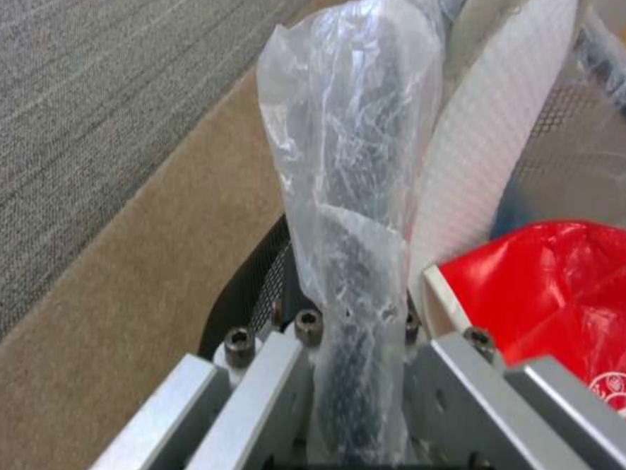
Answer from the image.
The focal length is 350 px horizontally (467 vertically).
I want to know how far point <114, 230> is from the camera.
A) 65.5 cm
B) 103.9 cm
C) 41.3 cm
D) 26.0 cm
C

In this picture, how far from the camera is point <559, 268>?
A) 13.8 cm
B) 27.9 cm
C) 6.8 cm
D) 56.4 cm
A

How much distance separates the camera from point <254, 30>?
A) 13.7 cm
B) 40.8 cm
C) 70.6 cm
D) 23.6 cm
C

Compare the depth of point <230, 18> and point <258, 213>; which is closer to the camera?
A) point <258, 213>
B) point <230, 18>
A

